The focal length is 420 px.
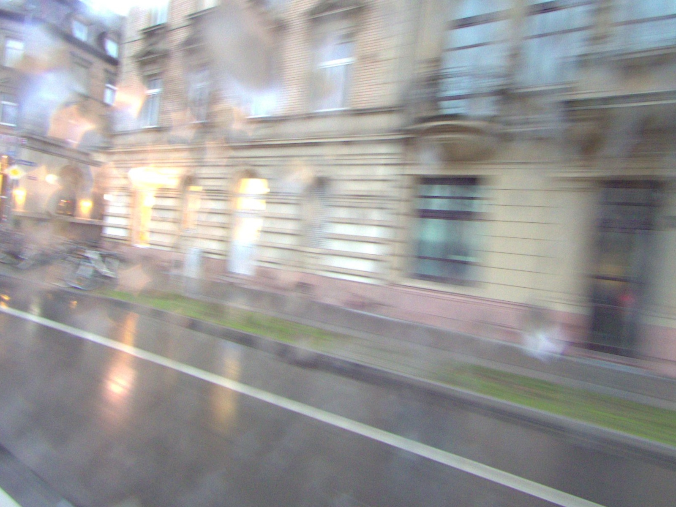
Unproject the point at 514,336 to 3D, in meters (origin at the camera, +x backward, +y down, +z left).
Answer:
(-8.72, 1.69, -3.77)

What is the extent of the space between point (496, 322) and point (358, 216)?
4.48 m

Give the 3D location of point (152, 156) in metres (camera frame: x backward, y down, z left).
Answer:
(-16.70, -3.66, 7.28)

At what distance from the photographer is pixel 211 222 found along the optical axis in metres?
14.6

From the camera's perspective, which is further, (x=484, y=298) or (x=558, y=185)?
(x=484, y=298)

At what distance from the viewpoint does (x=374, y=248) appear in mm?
11058

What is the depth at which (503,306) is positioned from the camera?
8.93 metres

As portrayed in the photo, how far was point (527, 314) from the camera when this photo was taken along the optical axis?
864 cm

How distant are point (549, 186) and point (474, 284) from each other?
2.61 meters

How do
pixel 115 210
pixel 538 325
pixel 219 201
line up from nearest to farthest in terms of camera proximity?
pixel 538 325
pixel 219 201
pixel 115 210

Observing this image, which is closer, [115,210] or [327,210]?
[327,210]

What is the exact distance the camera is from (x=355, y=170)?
11.5 m

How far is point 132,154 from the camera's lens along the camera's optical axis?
687 inches

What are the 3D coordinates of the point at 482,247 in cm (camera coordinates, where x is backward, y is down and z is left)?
(-925, -12, -324)

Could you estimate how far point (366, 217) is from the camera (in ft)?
36.9

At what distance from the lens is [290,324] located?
8.58 metres

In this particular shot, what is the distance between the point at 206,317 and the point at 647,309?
872 centimetres

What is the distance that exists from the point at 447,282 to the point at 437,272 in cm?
52

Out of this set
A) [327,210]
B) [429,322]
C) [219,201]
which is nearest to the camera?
[429,322]

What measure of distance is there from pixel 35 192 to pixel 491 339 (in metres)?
30.3

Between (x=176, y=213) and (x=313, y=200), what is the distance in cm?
614

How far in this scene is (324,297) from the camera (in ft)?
38.3
